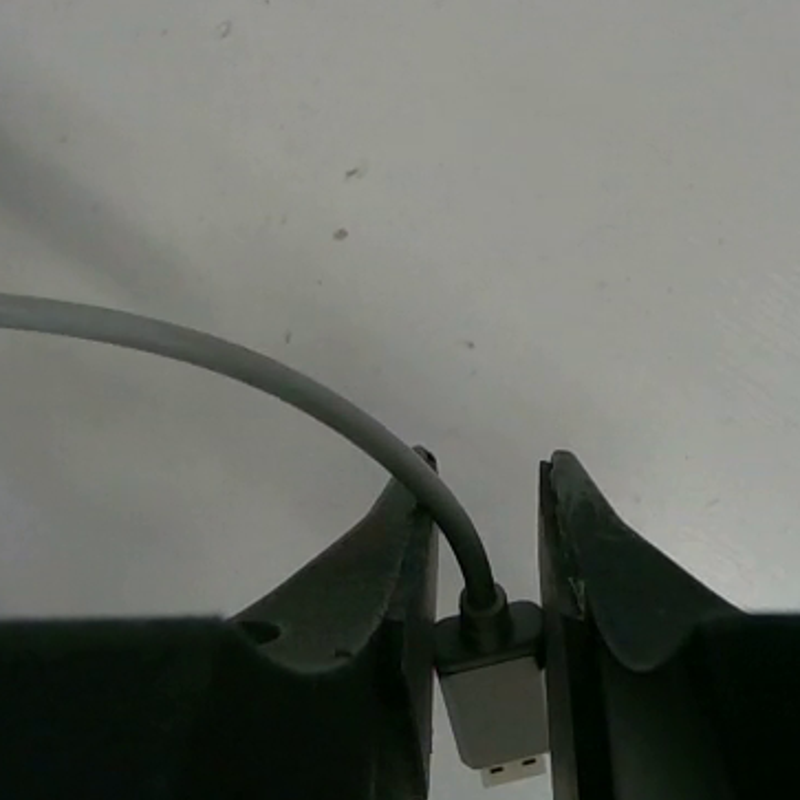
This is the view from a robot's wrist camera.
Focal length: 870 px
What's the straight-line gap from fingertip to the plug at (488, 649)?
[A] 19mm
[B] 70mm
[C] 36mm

C

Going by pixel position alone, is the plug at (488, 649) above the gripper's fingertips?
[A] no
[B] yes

A

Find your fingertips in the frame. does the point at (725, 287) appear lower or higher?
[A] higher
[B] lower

A

